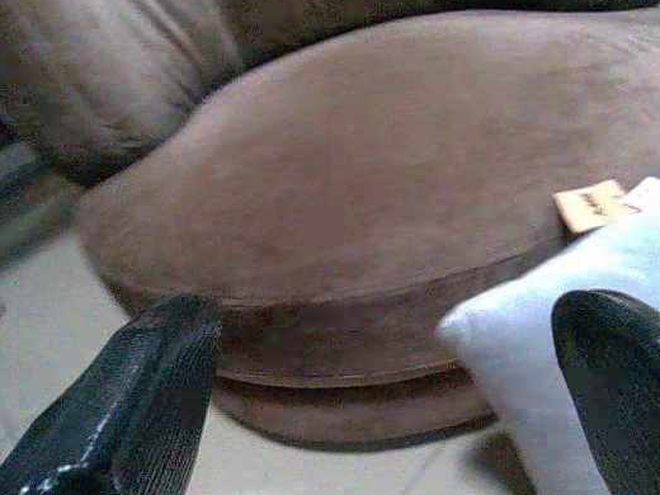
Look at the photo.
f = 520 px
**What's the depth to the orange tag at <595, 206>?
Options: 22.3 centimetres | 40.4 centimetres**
40.4 centimetres

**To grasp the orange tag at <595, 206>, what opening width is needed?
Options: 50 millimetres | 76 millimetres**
50 millimetres

